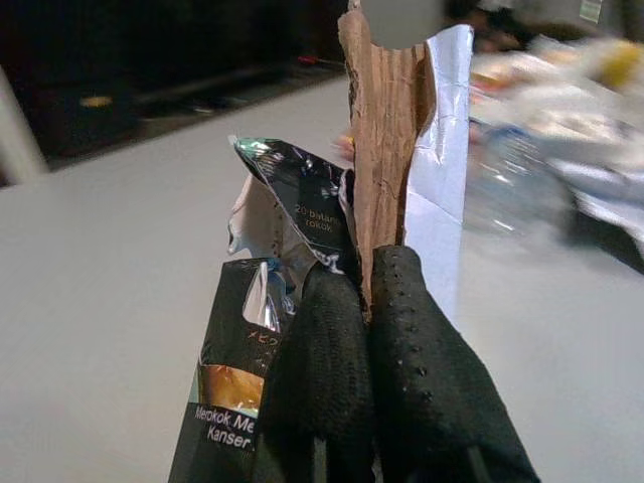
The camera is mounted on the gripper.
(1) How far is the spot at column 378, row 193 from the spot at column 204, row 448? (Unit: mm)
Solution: 81
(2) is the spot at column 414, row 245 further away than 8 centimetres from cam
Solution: Yes.
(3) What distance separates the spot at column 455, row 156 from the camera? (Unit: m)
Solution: 0.131
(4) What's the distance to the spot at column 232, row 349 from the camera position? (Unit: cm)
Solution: 11.2
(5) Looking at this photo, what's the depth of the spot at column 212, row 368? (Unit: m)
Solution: 0.112
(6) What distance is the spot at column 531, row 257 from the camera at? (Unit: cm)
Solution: 27.3
